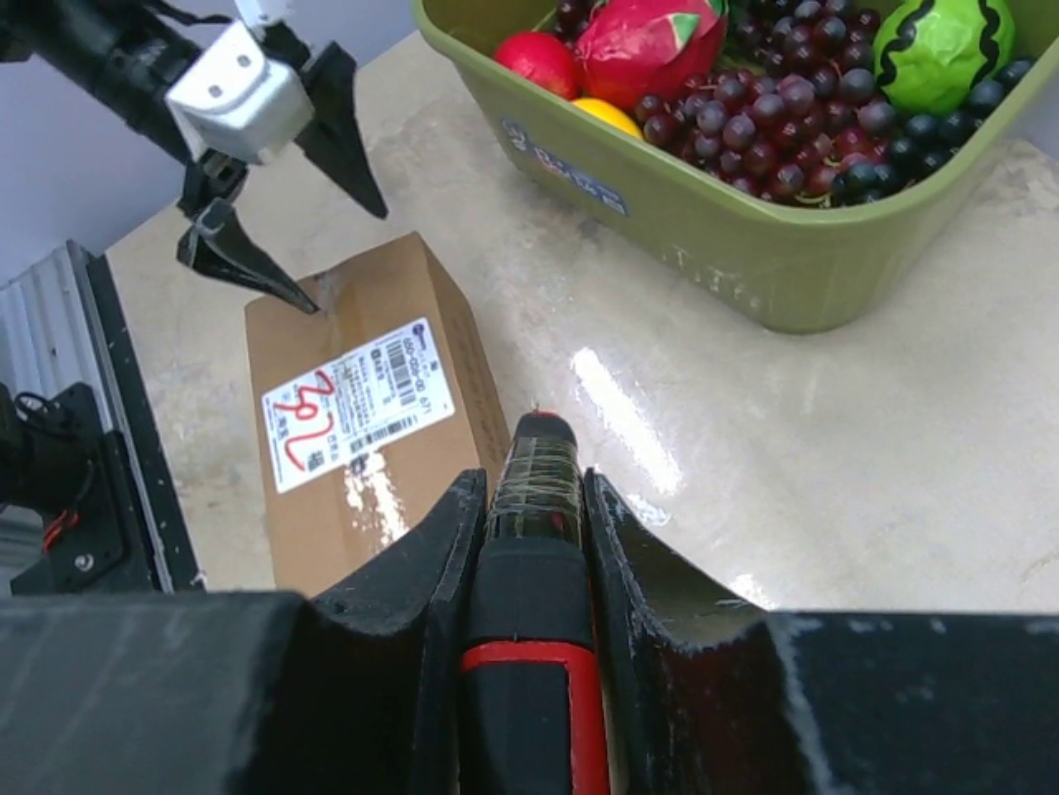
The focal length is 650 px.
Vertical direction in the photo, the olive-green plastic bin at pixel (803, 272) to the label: down.
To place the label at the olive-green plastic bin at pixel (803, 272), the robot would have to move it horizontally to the right in the image.
